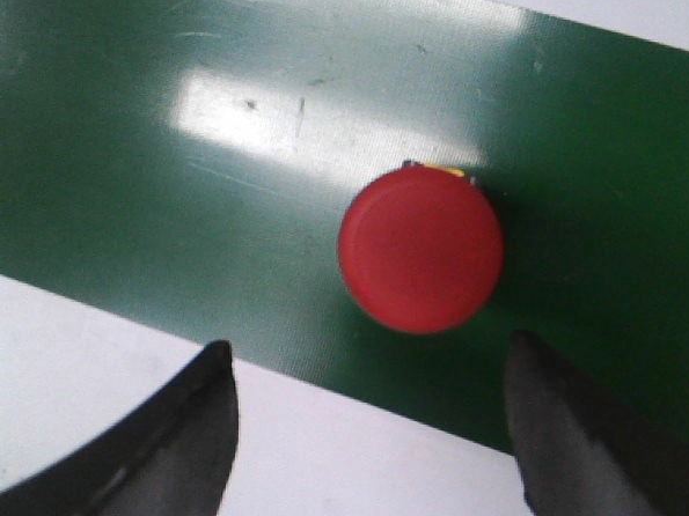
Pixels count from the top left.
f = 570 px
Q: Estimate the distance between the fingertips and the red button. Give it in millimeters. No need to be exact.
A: 34
